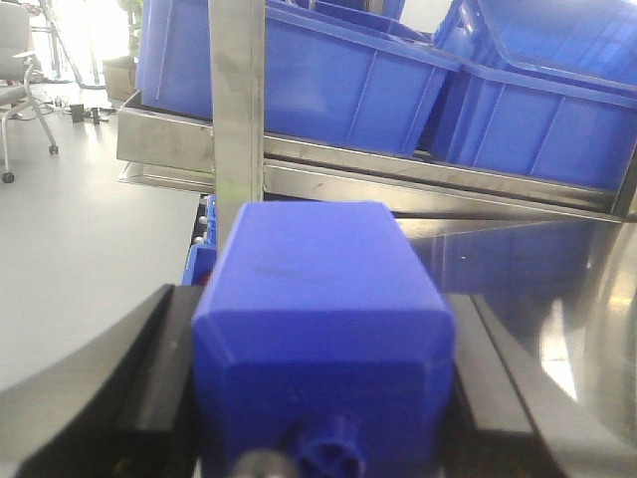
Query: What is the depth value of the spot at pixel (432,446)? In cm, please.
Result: Somewhere near 8.4 centimetres.
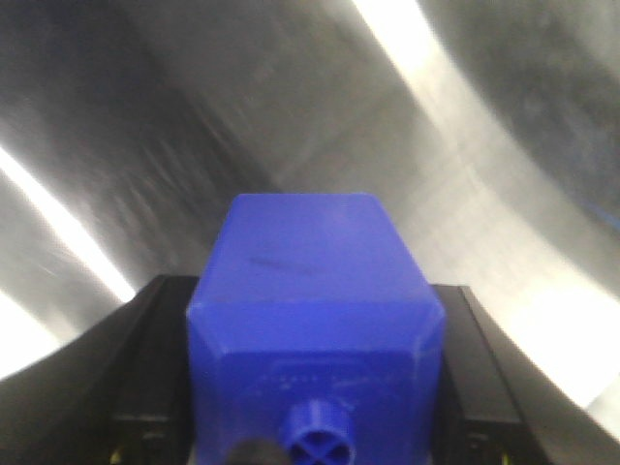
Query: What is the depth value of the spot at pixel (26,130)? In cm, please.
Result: Somewhere near 23.9 centimetres.
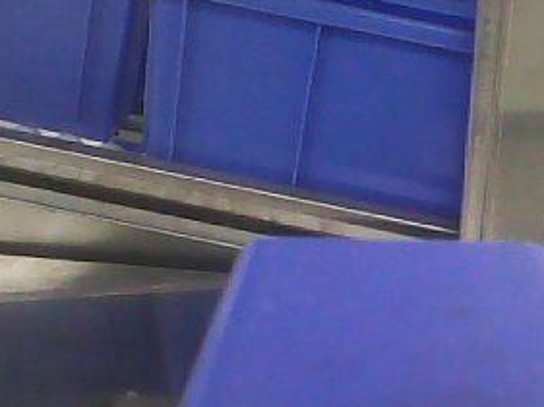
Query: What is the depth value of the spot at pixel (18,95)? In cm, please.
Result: Somewhere near 83.5 centimetres.
